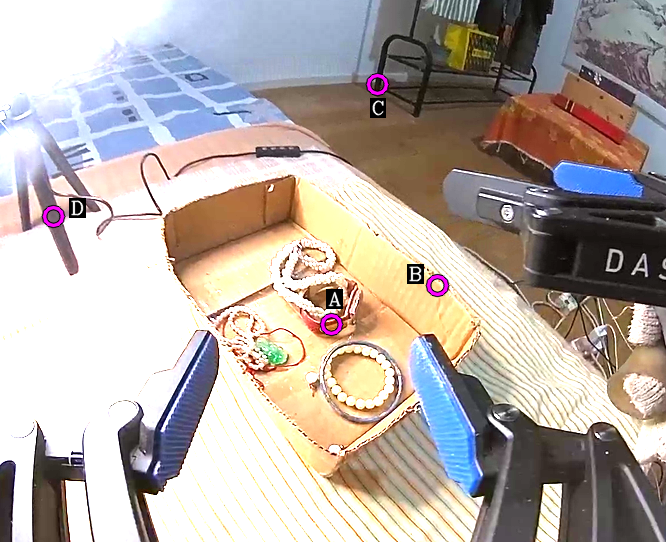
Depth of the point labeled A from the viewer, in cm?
31.4
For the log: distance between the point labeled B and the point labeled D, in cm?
38.9
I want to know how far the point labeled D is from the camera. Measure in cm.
30.2
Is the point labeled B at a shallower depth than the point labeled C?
yes
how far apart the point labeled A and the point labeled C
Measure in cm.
189.2
